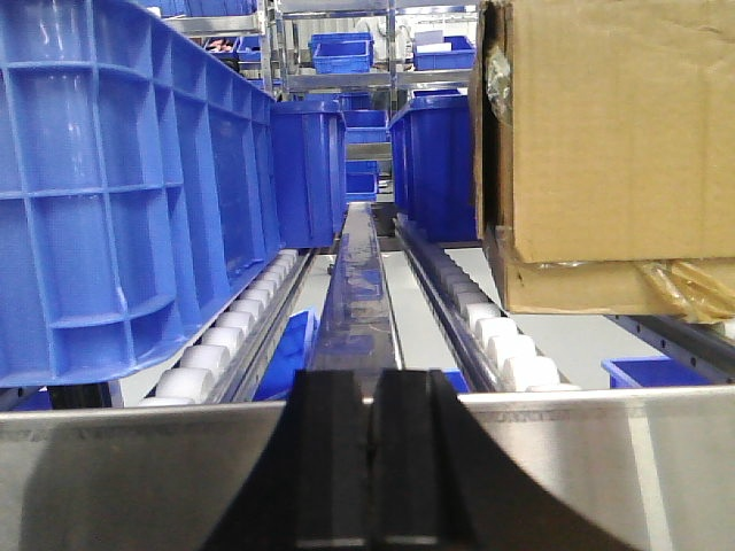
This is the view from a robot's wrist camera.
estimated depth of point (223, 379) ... 31.4 cm
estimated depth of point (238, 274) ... 44.8 cm
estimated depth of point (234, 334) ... 35.7 cm
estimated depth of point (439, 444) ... 8.8 cm
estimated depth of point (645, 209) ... 33.9 cm
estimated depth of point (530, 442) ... 19.9 cm
